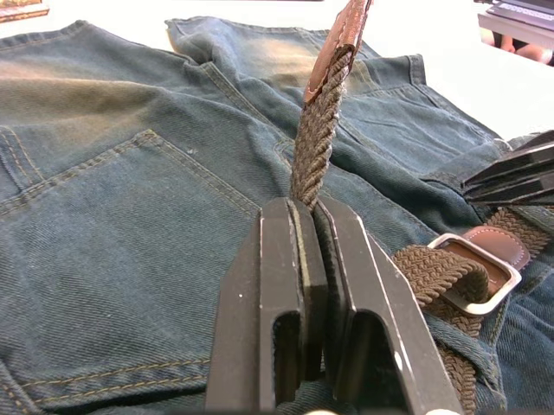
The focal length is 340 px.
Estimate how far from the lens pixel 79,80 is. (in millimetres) about 267 mm
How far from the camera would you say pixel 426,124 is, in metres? about 0.349 m
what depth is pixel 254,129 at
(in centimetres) about 25.9 cm
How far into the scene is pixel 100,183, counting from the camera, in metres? about 0.204 m
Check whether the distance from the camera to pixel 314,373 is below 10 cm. yes
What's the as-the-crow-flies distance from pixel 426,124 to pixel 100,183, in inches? about 12.1 in
